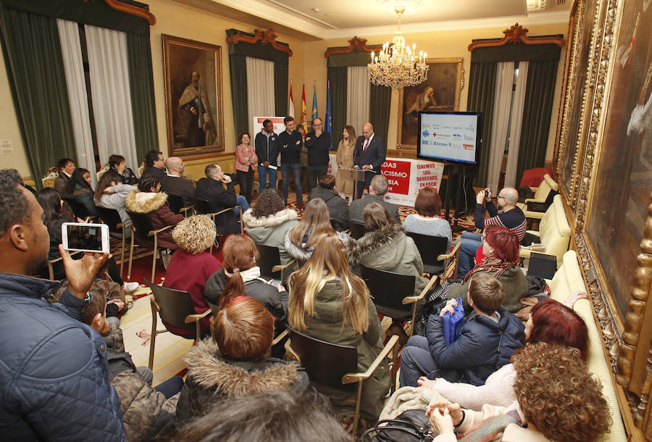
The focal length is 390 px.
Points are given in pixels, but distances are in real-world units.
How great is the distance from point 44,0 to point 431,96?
7383mm

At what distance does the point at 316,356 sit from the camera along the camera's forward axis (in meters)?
2.08

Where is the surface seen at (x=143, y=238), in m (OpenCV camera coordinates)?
(-2.11, 0.21, 4.55)

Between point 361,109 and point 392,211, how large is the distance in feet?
21.3

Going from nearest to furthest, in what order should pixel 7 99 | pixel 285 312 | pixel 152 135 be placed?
pixel 285 312 < pixel 7 99 < pixel 152 135

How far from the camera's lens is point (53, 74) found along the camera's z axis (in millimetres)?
5582

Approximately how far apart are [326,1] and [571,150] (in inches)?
205

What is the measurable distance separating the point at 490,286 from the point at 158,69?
7010mm

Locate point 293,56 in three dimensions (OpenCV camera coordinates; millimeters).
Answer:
(-844, -4315, 10258)

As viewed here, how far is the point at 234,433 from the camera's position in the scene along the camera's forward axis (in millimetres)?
542

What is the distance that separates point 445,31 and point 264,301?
8.62 metres

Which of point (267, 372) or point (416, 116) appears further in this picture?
point (416, 116)

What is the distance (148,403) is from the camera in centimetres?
149

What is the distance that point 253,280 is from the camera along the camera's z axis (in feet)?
8.26

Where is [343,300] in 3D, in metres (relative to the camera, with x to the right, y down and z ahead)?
(0.09, 0.42, 2.09)

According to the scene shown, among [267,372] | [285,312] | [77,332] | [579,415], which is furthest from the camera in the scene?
[285,312]

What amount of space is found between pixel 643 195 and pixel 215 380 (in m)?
1.69

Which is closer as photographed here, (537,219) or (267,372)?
(267,372)

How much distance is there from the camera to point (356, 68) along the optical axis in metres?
9.89

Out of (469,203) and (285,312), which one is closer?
(285,312)

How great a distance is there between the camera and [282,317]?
2.55 m

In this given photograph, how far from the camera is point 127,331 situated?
3.59 metres

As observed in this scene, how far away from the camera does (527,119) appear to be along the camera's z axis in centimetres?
845
